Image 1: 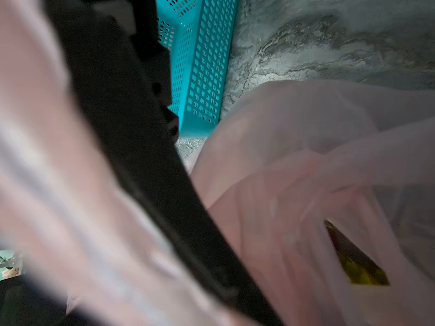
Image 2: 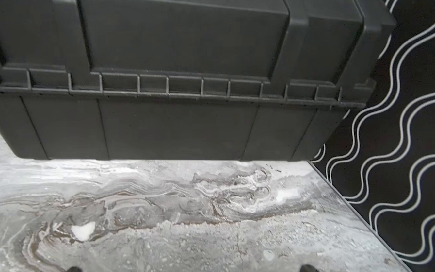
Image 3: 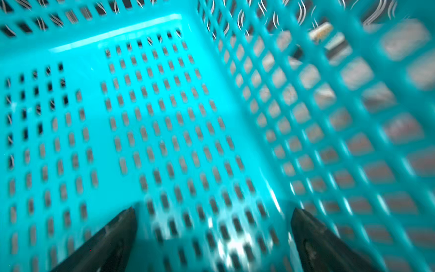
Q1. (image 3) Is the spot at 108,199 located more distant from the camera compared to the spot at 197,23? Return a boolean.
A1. False

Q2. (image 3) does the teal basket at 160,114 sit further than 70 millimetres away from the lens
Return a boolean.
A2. True

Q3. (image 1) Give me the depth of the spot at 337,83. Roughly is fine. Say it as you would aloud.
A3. Two hundred five millimetres.

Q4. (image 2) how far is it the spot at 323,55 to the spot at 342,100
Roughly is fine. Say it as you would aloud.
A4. Sixty millimetres.

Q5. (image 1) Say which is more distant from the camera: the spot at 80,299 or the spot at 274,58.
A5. The spot at 274,58.

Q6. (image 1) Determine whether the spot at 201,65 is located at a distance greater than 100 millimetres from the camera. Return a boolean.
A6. True

